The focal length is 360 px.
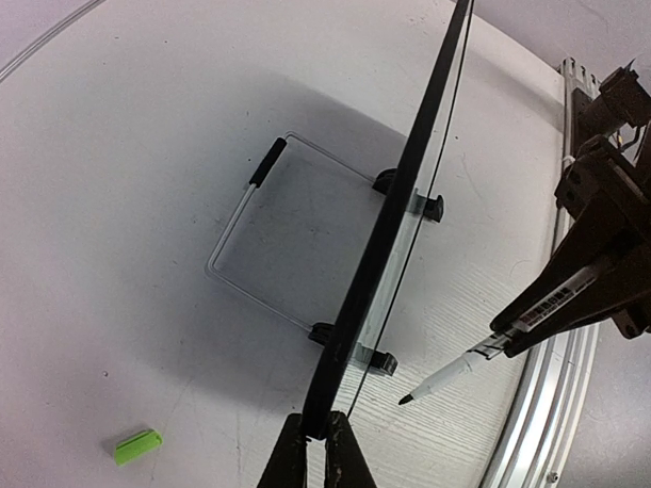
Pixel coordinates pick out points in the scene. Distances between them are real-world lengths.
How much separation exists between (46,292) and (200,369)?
155mm

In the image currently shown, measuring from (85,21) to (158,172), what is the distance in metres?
0.310

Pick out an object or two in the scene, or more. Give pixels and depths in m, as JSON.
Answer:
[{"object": "marker", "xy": [468, 364], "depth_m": 0.151}]

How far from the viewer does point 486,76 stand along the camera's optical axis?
1.551ft

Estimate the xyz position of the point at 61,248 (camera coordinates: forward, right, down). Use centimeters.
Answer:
(26.3, -23.4, 0.5)

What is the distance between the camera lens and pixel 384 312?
30.1 cm

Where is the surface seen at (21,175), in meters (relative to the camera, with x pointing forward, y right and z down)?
(0.276, -0.310, -0.070)

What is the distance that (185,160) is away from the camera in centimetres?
31.9

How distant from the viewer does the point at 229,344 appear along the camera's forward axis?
0.884 ft

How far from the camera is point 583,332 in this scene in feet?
1.086

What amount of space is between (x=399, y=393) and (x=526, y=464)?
0.159 metres

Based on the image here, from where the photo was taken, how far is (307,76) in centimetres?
39.0

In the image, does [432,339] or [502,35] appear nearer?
[432,339]

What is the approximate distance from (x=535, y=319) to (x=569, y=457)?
0.933 ft

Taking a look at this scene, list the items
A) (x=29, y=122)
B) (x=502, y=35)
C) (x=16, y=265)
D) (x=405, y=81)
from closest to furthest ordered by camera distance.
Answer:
(x=16, y=265), (x=29, y=122), (x=405, y=81), (x=502, y=35)

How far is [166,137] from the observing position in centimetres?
32.4

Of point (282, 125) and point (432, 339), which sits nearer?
point (432, 339)

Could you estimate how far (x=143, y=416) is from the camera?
233mm
